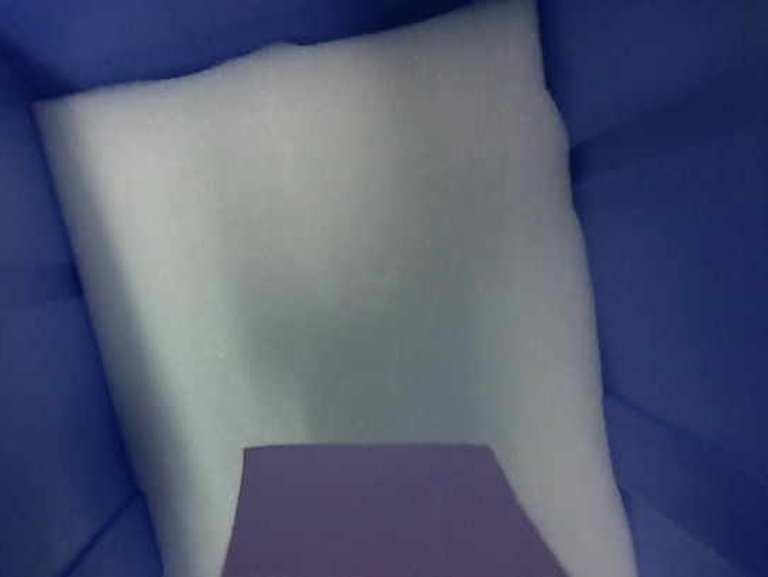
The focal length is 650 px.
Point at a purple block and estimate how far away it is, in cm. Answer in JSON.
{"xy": [396, 560], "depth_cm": 13.0}
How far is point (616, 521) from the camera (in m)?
0.232
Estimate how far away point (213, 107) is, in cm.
21.8
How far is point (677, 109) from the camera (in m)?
0.157
